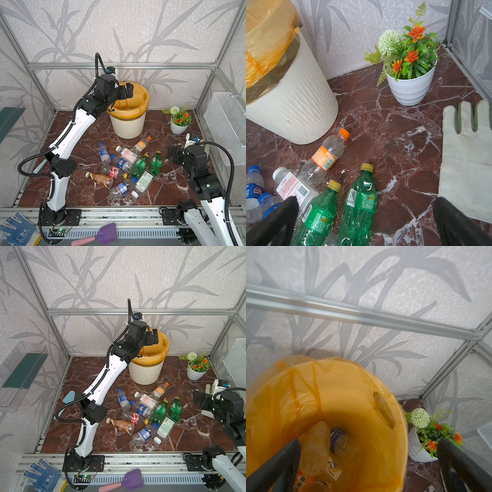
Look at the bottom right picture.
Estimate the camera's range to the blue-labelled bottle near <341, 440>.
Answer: I'd say 41.1 cm.
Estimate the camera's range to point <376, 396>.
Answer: I'd say 32.7 cm.
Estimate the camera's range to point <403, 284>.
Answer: I'd say 33.7 cm.
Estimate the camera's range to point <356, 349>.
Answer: I'd say 43.6 cm.
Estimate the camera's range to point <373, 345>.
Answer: I'd say 44.8 cm.
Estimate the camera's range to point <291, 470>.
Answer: I'd say 8.6 cm.
